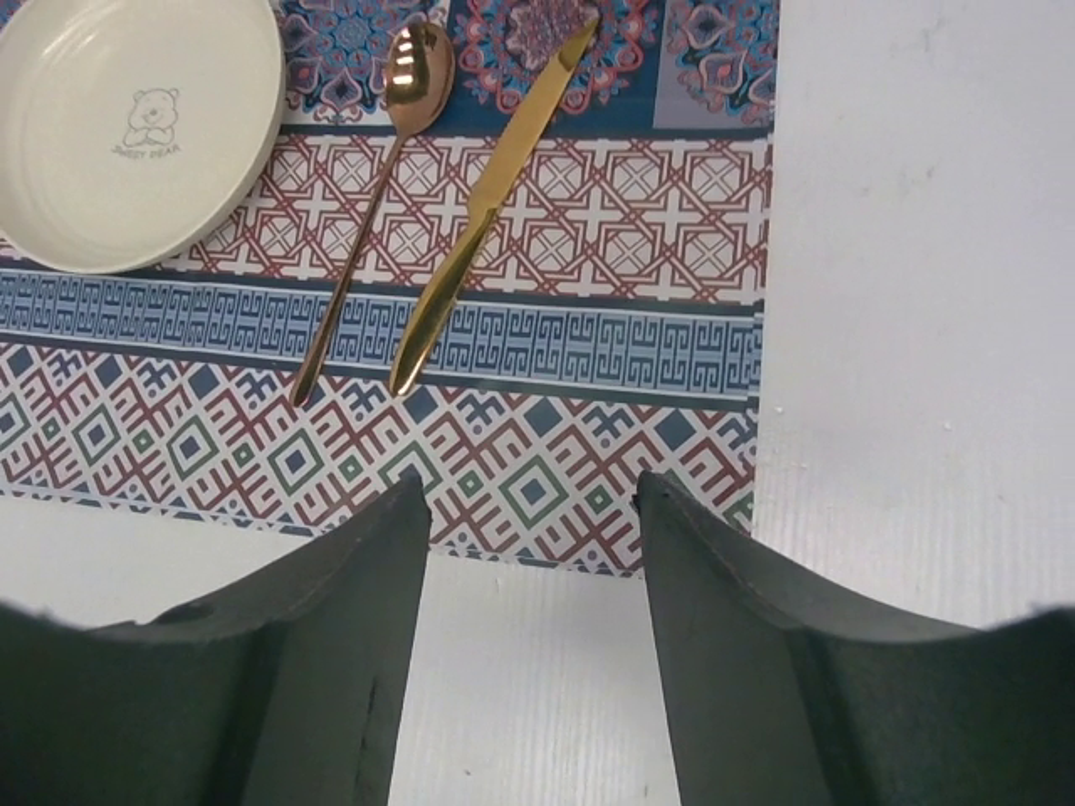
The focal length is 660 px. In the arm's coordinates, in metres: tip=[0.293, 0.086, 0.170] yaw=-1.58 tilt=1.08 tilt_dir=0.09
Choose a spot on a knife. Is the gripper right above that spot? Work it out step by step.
Knife: at (487, 210)
Where the gripper would land: (600, 514)
Gap right in the picture ≈ -0.053 m
Gap up in the picture ≈ 0.154 m
Picture right, in the arm's axes = (cos(yaw), sin(yaw)) = (cos(-1.58), sin(-1.58)) = (-0.009, -1.000)
Picture up, in the arm's axes = (-sin(yaw), cos(yaw)) = (1.000, -0.009)
Move = gap right * picture right + gap up * picture up = -0.053 * (-0.009, -1.000) + 0.154 * (1.000, -0.009) = (0.154, 0.052) m
New position = tip + move = (0.293, 0.086) + (0.154, 0.052) = (0.447, 0.138) m
Length of the move = sqrt(0.154^2 + 0.052^2) = 0.163 m
Lined up (within 0.02 m)? 0.163 >= 0.02, so no
